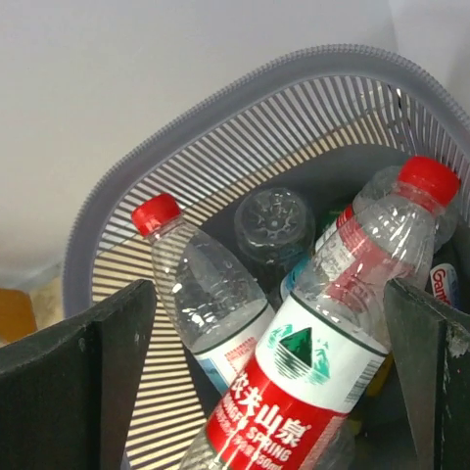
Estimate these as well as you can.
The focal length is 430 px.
the slanted bottle at (x=341, y=334) forward offset from the fingertips along the gripper's axis ... 1.4 centimetres.
the slanted bottle at (x=341, y=334) L/R of the gripper ... Right.
